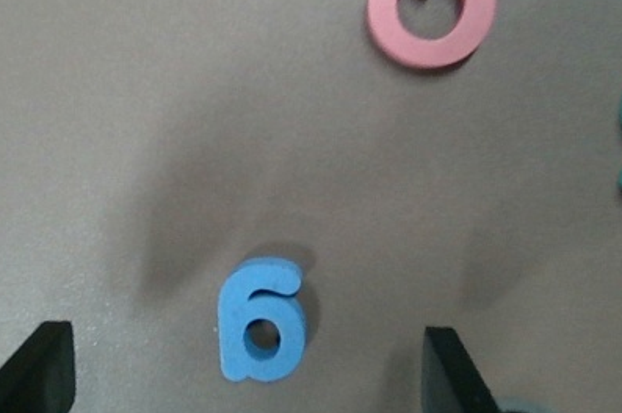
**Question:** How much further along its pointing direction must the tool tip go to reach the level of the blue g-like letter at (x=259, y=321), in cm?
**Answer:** 0.8

